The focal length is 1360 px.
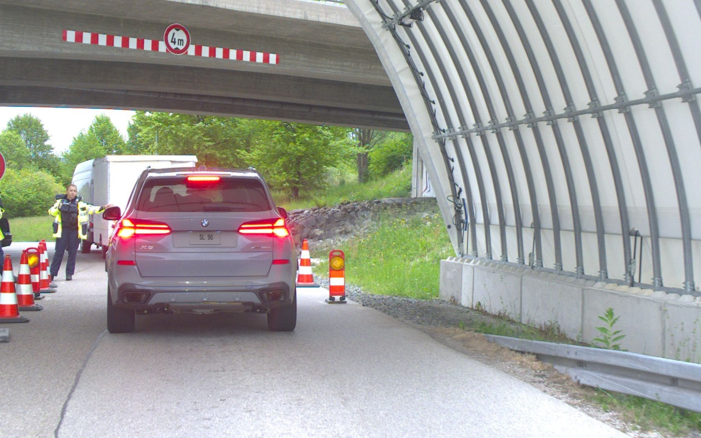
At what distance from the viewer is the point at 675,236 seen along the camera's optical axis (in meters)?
13.1

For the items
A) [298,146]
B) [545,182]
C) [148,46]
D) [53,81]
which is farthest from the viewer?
[298,146]

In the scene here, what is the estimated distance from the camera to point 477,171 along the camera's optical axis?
19394mm

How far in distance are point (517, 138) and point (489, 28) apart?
5.13 feet

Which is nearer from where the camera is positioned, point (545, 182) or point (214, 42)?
point (545, 182)

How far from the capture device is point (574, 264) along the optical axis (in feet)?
52.9

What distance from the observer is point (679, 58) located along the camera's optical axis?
1190 centimetres

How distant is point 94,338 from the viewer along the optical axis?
13931mm

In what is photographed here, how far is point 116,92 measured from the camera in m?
43.0

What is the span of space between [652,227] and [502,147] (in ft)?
14.9

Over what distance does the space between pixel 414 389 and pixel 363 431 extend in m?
1.94

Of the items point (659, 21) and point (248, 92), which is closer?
point (659, 21)

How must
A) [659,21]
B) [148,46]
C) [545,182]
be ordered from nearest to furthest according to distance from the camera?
[659,21] → [545,182] → [148,46]

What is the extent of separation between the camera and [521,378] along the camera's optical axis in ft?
37.8

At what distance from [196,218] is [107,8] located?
1873 cm

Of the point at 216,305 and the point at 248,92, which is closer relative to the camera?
the point at 216,305

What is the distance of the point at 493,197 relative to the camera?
61.5ft

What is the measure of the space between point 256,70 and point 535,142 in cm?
2397

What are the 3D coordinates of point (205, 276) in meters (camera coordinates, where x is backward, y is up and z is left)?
(-13.43, -0.57, 1.43)

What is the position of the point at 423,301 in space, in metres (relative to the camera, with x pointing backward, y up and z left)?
(-19.56, -1.17, -1.05)

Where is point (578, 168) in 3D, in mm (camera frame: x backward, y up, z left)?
(-15153, 561, -2529)

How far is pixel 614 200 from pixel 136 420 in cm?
709

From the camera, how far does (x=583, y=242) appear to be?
15.9 m
